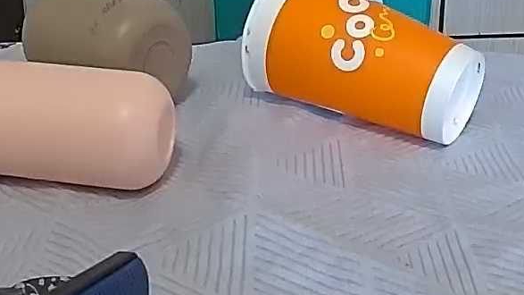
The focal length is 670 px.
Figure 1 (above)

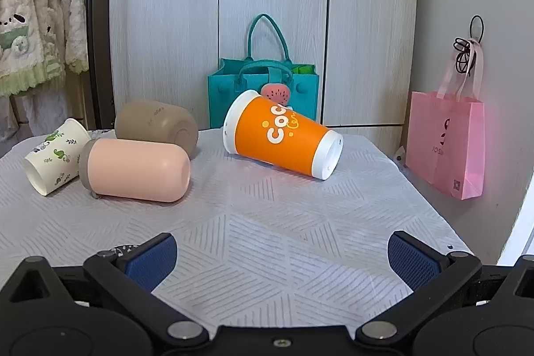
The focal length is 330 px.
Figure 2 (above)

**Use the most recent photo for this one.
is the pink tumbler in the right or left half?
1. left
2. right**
1

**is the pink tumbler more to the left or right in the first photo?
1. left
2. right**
1

